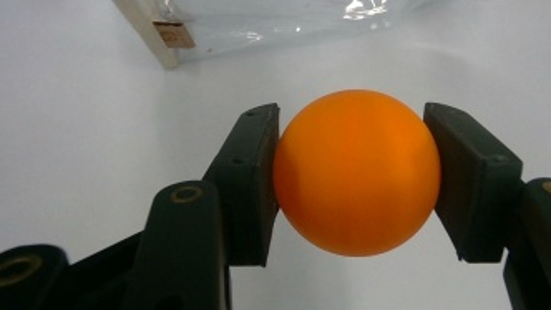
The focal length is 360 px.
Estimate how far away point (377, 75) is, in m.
0.266
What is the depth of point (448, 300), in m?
0.257
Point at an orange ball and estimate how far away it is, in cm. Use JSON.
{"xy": [357, 173], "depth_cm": 8.3}
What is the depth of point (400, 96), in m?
0.265
